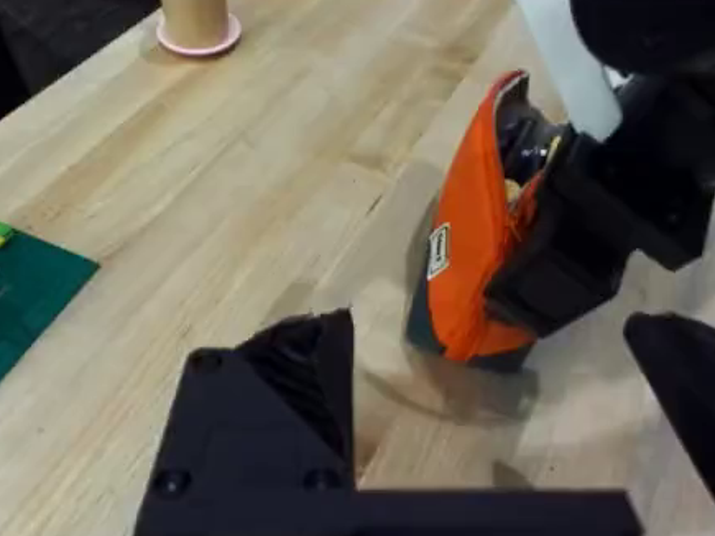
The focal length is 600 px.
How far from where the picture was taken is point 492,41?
622 mm

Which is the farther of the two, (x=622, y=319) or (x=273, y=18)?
(x=273, y=18)

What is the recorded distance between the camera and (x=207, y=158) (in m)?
0.494

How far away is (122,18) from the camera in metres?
2.031

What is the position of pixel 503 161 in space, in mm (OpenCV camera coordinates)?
(109, -79, 447)

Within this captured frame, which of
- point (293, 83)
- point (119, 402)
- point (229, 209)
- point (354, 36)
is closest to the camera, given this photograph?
point (119, 402)

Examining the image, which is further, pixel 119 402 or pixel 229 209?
pixel 229 209

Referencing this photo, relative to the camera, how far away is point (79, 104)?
0.524 meters

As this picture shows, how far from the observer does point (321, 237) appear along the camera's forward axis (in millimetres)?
450

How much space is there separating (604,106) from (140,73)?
45.0cm

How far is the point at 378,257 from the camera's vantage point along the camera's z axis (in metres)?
0.443

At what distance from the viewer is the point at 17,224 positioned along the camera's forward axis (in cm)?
44.0

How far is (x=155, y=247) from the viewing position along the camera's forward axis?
1.428 ft

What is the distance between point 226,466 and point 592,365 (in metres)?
0.344

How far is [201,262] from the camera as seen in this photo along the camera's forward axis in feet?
1.409

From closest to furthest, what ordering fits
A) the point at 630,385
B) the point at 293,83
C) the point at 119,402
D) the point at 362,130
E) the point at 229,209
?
1. the point at 119,402
2. the point at 630,385
3. the point at 229,209
4. the point at 362,130
5. the point at 293,83

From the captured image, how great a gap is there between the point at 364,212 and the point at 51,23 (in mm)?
1979

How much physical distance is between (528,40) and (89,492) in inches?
22.49

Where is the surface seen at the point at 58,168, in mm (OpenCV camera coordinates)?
(-238, -79, 477)

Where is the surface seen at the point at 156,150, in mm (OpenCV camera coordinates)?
(-165, -97, 496)

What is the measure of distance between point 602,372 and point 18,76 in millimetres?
1499

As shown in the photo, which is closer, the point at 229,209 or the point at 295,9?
the point at 229,209
